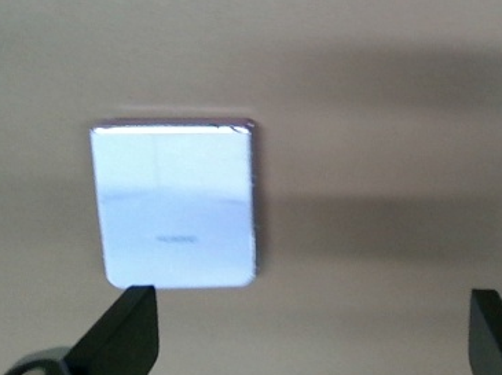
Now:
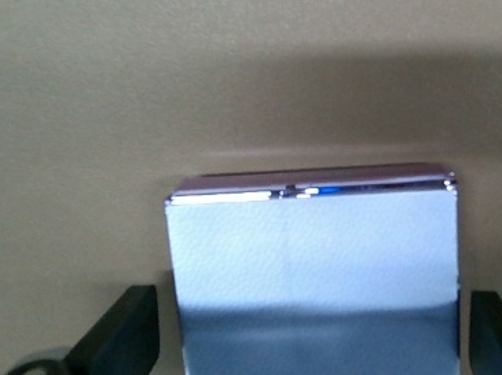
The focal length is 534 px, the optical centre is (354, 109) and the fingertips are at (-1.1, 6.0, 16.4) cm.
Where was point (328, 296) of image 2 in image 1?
[178, 185]
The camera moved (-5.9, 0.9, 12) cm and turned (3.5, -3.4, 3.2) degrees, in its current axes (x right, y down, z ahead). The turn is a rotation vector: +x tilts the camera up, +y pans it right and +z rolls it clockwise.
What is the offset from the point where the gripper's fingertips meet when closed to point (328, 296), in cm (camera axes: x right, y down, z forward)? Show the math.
Same point in image 1: (178, 185)
Lens distortion: small
With the camera's turn undone = (178, 185) rotated by (-3.5, 3.4, -3.2) degrees = (216, 226)
Parallax in x = 216 − 328 = -112 px
Pixels from centre = 216 − 354 = -138 px
Depth = (focal length × move right − pixels from centre × move ahead) ÷ parallax = (534 × (-5.9) − (-138) × 12) ÷ (-112) = (-3150.6 − (-1656)) ÷ (-112) = -1494.6 ÷ (-112) = 13.3 cm
Right of the camera = (x − centre x) × depth ÷ focal length = (328 − 354) × 13.3 ÷ 534 = -0.6 cm
Down from the camera = (y − centre y) × depth ÷ focal length = (296 − 109) × 13.3 ÷ 534 = 4.7 cm
From the fingertips = (right, down, depth) − fingertips = (-0.6, 4.7, 13.3) − (-1.1, 6.0, 16.4) = (0.5, -1.3, -3.1) cm
Would closing now pinch that exact spot? maybe
